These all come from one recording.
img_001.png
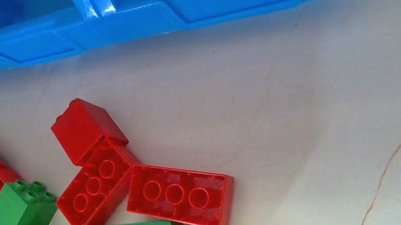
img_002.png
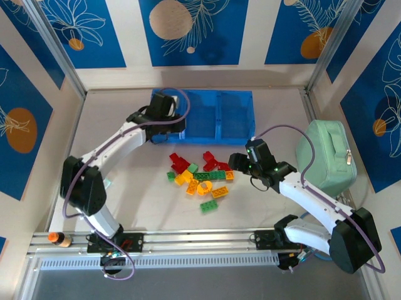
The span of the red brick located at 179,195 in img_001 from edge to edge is 3.1 centimetres.
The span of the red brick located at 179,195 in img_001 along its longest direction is 6.5 centimetres.
